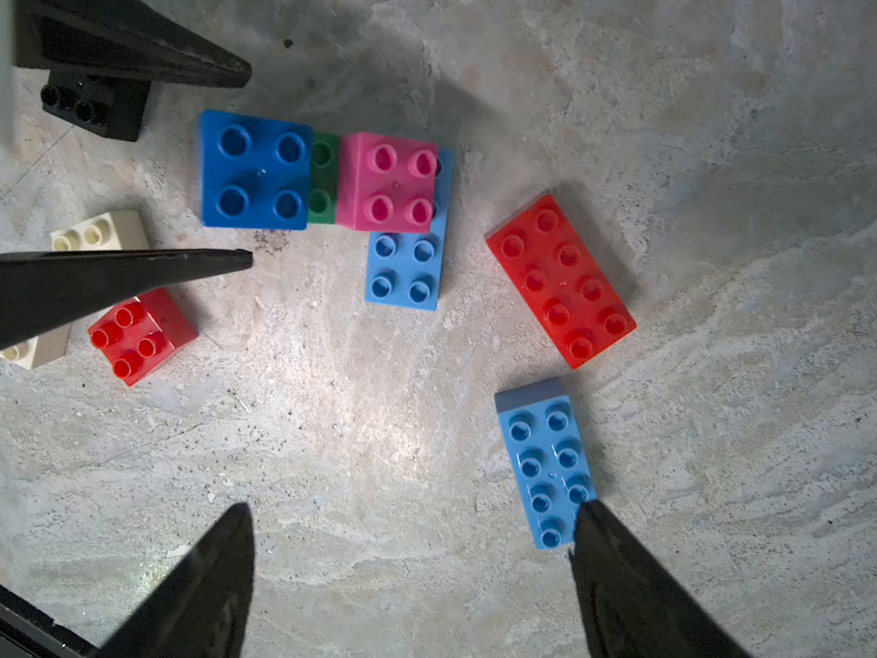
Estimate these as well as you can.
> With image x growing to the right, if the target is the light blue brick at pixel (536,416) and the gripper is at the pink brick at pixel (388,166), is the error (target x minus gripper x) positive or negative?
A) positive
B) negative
A
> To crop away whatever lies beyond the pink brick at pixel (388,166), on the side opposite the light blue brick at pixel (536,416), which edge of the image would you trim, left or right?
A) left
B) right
A
